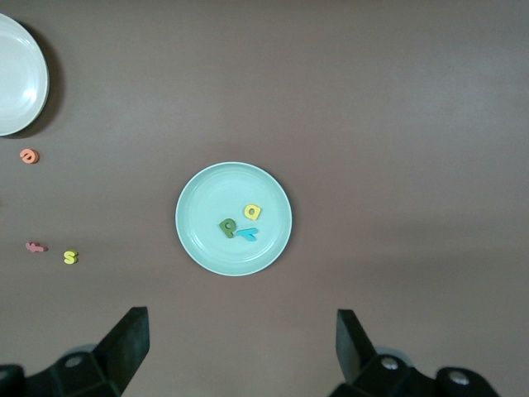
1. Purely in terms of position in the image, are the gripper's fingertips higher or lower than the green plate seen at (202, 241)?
lower
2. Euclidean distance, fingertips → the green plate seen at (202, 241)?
42.2 centimeters
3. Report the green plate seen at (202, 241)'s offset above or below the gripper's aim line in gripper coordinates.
down by 6.1 centimeters
